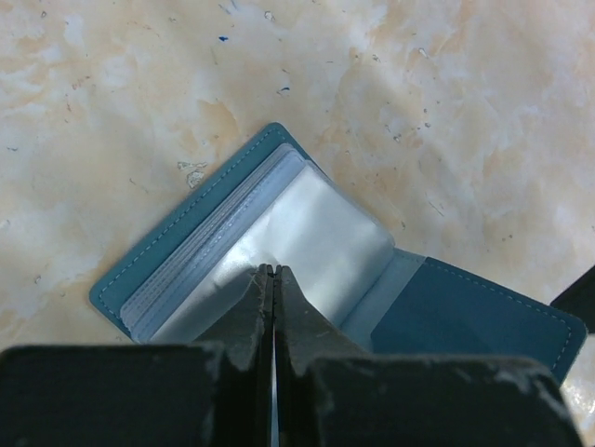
In terms of distance to the camera, between the spot at pixel (246, 338) and the spot at pixel (482, 64) the larger belongs to the spot at pixel (482, 64).
Of the spot at pixel (150, 275) and the spot at pixel (293, 148), nearest the camera position is the spot at pixel (150, 275).
Between the spot at pixel (455, 131) and the spot at pixel (52, 291), the object deeper in the scene is the spot at pixel (455, 131).
Going straight from the spot at pixel (150, 275) to the spot at pixel (488, 312) covers 12.1 cm.
The scene depth at the spot at pixel (488, 312) is 14.2 cm.
The 3D distance between the spot at pixel (246, 338) and the spot at pixel (52, 291) comes to 9.5 cm.
